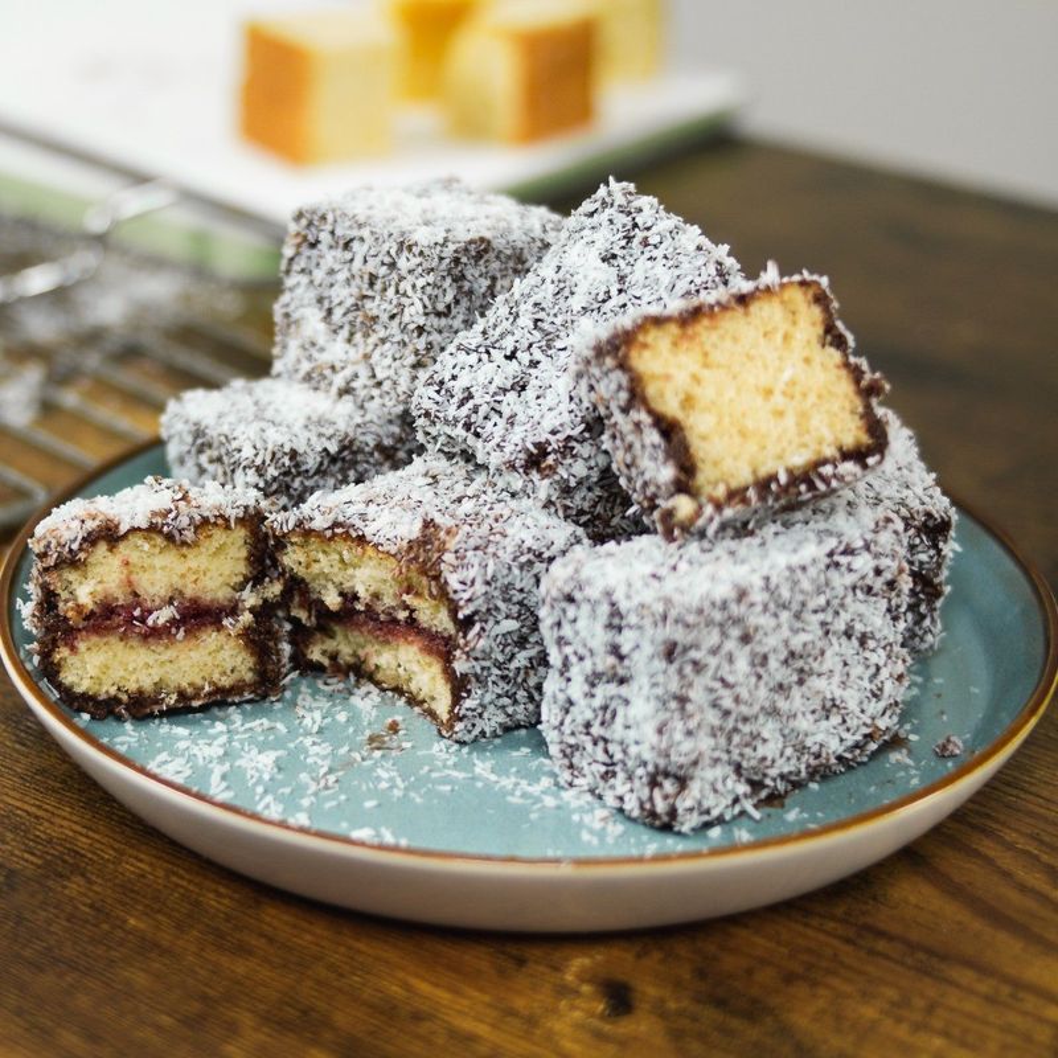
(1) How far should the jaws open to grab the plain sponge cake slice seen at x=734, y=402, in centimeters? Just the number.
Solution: 5.2
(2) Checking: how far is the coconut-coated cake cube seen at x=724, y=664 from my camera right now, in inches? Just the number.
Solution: 15.3
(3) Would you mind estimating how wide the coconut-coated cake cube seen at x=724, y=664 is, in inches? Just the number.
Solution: 1.9
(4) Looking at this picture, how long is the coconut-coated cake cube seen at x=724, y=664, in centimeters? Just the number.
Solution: 6.8
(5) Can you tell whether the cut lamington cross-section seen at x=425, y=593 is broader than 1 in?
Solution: Yes
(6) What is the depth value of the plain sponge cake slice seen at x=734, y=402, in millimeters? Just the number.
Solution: 406
